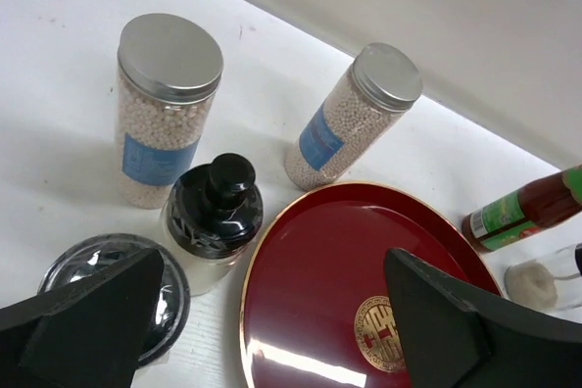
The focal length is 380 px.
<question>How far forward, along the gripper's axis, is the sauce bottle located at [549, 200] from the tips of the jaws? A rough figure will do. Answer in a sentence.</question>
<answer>The approach-axis offset between the TCP and the sauce bottle located at [549, 200] is 7 in.</answer>
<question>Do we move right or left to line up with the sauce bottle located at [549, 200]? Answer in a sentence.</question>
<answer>The lateral correction needed for the sauce bottle located at [549, 200] is to the right.</answer>
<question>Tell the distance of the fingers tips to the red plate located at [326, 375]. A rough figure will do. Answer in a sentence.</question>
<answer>The straight-line distance between the gripper tips and the red plate is 8 in.</answer>
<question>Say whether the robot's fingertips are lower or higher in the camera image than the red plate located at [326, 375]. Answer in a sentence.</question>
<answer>In the camera image, the robot's fingertips appear higher than the red plate located at [326, 375].</answer>
